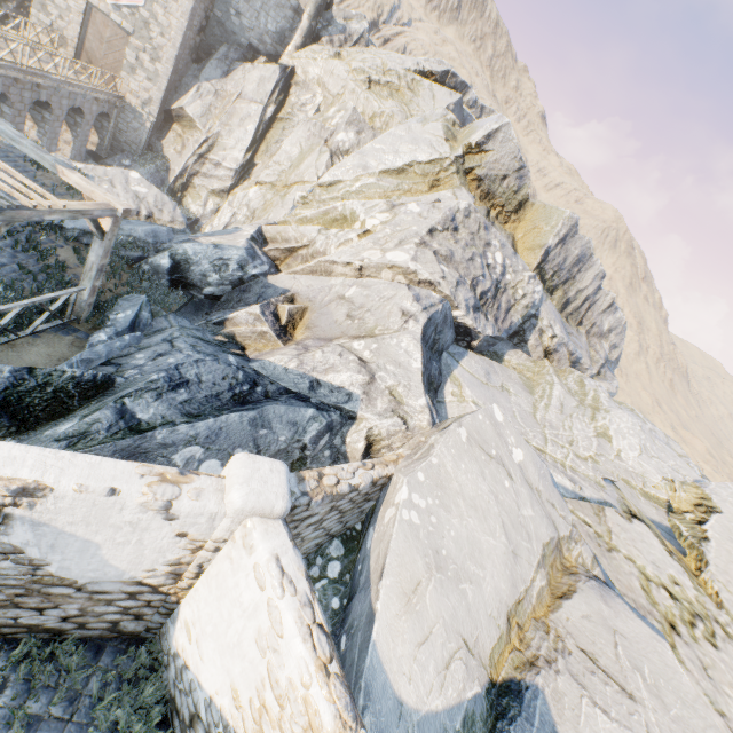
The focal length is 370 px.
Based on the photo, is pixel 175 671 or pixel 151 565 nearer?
pixel 151 565

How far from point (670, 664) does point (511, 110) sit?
98843mm

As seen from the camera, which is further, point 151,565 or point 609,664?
point 609,664

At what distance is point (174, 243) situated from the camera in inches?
487

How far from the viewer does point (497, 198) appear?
69.4ft

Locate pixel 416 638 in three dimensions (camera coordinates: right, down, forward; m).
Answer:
(0.58, 3.19, 4.29)

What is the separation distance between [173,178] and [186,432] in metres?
28.8

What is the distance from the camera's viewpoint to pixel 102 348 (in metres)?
7.68

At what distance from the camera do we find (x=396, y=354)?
28.5 ft

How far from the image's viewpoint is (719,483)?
10617 mm

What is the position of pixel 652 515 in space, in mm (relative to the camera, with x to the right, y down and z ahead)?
(7249, 3791, 9297)

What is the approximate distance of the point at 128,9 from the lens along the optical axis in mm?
25109

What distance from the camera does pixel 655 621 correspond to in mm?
6500

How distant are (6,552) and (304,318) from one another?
811 cm

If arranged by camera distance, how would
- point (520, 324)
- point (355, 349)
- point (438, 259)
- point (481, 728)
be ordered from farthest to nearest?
point (520, 324)
point (438, 259)
point (355, 349)
point (481, 728)

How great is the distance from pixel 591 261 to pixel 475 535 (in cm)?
2252

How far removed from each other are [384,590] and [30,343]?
835 cm

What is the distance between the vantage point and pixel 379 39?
52.8 metres

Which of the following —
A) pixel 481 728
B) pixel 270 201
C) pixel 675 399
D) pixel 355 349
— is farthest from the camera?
pixel 675 399

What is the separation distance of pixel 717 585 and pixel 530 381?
8.94 meters

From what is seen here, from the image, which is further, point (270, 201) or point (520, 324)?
point (270, 201)

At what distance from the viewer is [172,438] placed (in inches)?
223

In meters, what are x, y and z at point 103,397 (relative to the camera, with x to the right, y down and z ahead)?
(-4.34, 0.52, 6.05)
